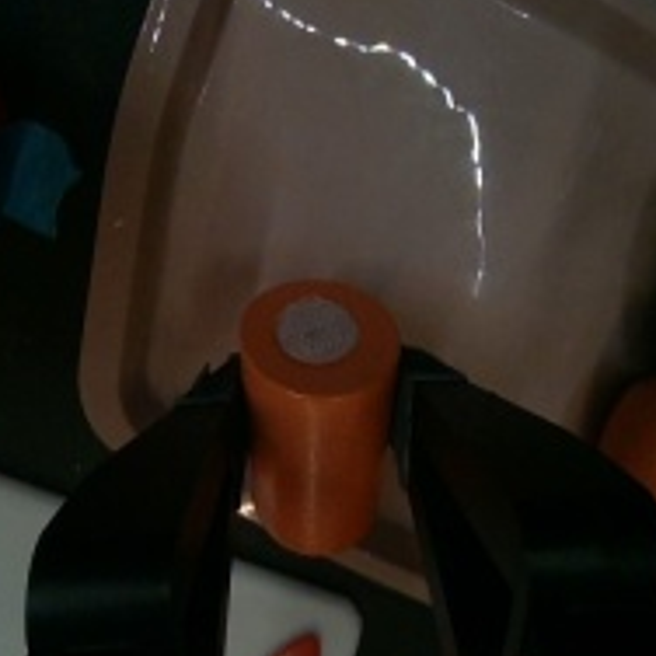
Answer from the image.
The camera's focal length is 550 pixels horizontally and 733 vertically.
I want the depth gap: how far behind the orange carrot chunk at (315, 396) is the surface at (218, 148)?

4.5 cm

How far is the pink plate at (420, 165) from where the picture was taken?

16.0 cm

Is the surface at (336, 490) or the surface at (280, 204) the nearer one?

the surface at (336, 490)

The surface at (249, 375) vs the surface at (458, 47), which is nearer the lens?

the surface at (249, 375)

Would the surface at (190, 158) be more than 30 cm from the camera in this shot?

no

Is the surface at (29, 382) less than 7.1 cm from the camera?

no

